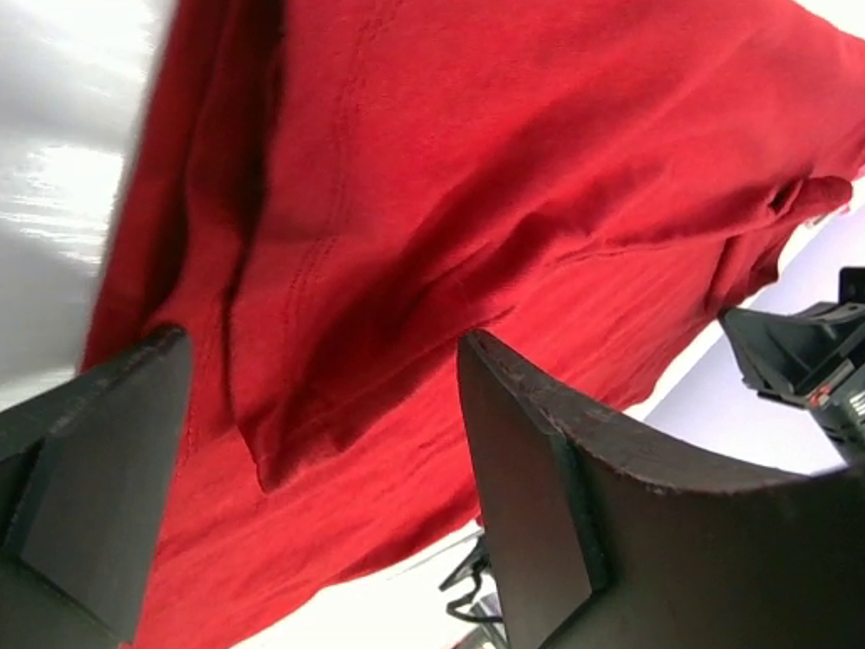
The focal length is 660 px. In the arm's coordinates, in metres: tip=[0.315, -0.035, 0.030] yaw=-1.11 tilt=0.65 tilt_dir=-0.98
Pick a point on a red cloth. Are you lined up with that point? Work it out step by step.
Red cloth: pixel (426, 133)
Going straight down, the gripper lands at: (282, 290)
Error right in the image ≈ 0.042 m
Error up in the image ≈ 0.028 m
Image right, in the arm's axes = (cos(yaw), sin(yaw)) = (cos(-1.11), sin(-1.11)) = (0.445, -0.896)
Image up, in the arm's axes = (-sin(yaw), cos(yaw)) = (0.896, 0.445)
Move = error right × image right + error up × image up = 0.042 × (0.445, -0.896) + 0.028 × (0.896, 0.445) = (0.044, -0.025) m
Target = tip + move = (0.315, -0.035) + (0.044, -0.025) = (0.359, -0.060) m
Distance to move = √(0.044² + (-0.025)²) = 0.051 m
Lined up (within 0.02 m)? 0.051 ≥ 0.02, so no
